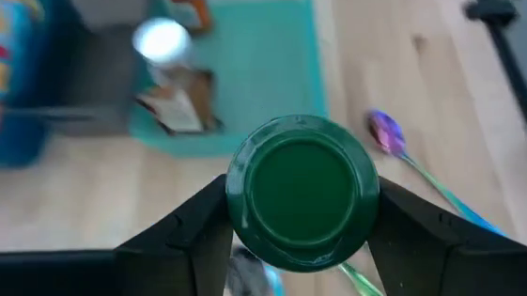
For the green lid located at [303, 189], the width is 4.2 centimeters.
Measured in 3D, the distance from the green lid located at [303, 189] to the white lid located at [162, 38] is 23.7 centimeters.
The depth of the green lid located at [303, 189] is 8.1 centimeters.
